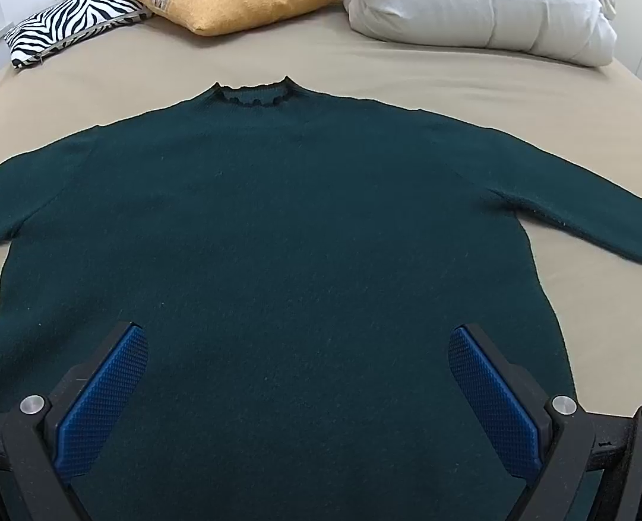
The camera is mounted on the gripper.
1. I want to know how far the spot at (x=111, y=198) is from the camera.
About 0.295 metres
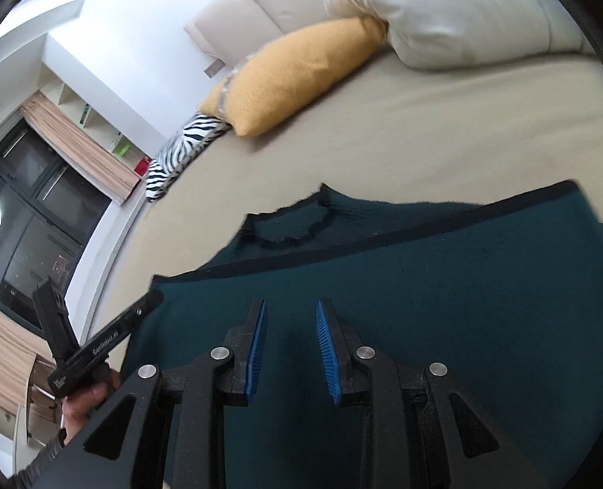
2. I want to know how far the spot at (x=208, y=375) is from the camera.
About 0.063 metres
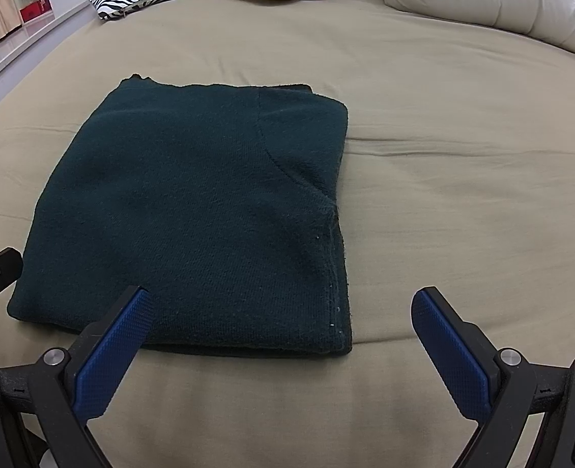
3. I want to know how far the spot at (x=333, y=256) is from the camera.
About 0.200 metres
